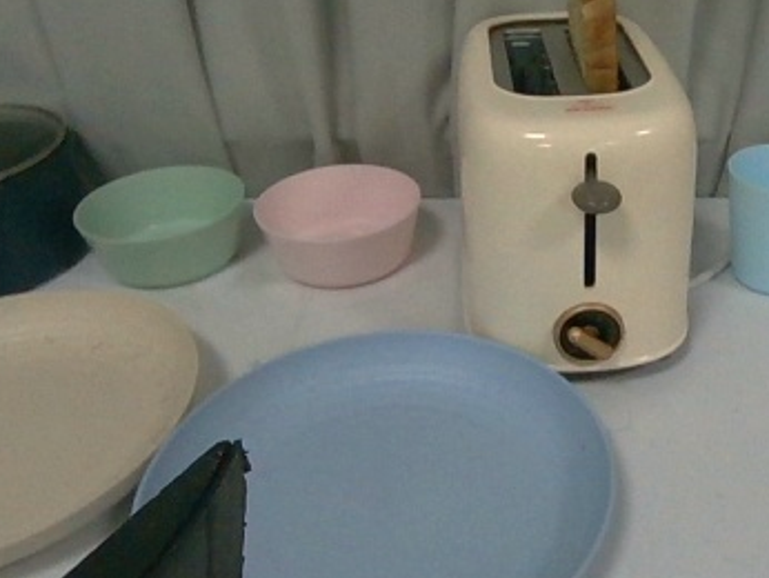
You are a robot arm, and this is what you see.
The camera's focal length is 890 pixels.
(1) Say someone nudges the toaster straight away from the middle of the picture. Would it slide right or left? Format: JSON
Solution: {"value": "right"}
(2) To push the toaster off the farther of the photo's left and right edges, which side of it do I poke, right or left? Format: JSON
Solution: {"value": "right"}
